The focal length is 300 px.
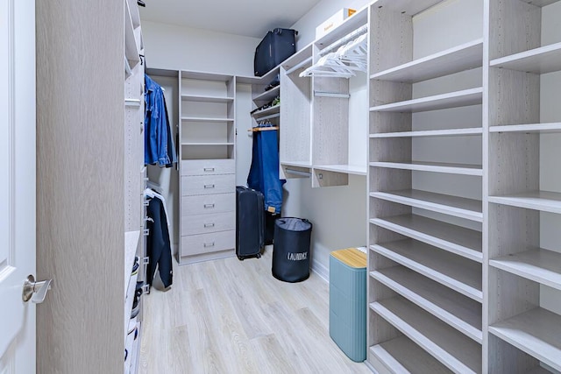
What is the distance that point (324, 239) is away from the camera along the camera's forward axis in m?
2.99

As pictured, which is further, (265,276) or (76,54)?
(265,276)

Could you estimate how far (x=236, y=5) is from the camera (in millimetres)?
2924

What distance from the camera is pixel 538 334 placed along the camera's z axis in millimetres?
1054

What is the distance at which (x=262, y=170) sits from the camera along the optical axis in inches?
137

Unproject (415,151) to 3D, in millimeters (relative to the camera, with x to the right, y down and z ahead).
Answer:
(836, -222, 1841)

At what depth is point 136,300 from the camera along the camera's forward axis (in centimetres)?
188

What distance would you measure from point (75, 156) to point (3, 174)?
0.91 feet

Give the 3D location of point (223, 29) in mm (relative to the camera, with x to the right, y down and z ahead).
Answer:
(-670, -1870, 3533)

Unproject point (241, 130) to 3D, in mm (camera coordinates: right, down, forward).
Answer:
(-508, -742, 3883)

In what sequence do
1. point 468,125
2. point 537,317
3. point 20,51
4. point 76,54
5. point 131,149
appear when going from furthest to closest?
point 131,149, point 468,125, point 537,317, point 76,54, point 20,51

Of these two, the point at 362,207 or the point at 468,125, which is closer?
the point at 468,125

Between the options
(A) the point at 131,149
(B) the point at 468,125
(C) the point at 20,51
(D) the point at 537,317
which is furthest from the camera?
(A) the point at 131,149

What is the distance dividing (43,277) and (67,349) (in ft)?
0.76

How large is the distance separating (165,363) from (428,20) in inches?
101

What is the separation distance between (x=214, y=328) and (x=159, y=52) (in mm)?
2970

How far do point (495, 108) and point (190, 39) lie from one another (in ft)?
11.0

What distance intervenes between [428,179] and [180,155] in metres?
2.46

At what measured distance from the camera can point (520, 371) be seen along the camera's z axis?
1.21 metres

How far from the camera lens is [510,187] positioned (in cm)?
116

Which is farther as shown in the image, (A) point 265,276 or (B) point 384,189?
(A) point 265,276

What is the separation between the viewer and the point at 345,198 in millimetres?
2641

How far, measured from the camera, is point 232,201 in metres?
3.43
